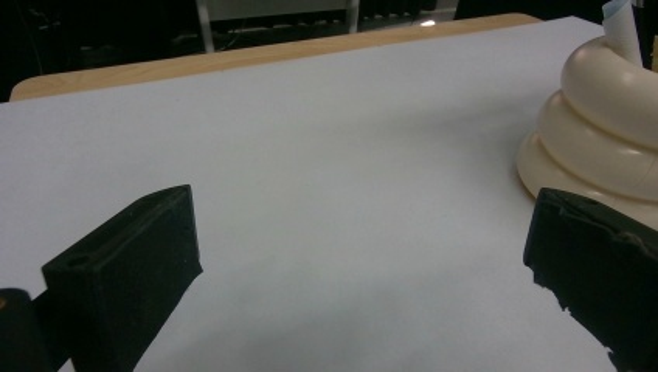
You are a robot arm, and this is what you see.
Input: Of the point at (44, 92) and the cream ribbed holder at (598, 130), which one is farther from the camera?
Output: the point at (44, 92)
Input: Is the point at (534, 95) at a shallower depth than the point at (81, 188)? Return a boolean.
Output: false
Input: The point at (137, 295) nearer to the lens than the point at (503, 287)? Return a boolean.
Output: true
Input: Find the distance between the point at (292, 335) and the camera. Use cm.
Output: roughly 16cm
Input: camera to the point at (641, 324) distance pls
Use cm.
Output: roughly 6cm
